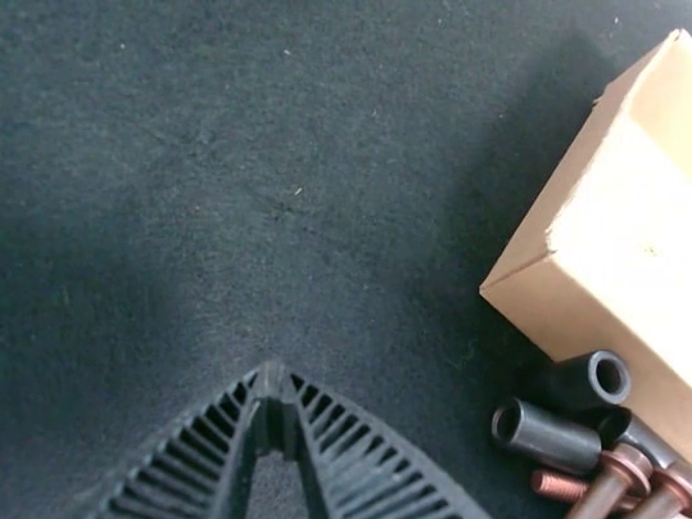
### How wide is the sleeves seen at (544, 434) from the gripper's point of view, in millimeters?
16

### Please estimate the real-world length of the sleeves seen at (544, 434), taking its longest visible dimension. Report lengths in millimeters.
36

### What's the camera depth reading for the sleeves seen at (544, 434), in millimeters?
182

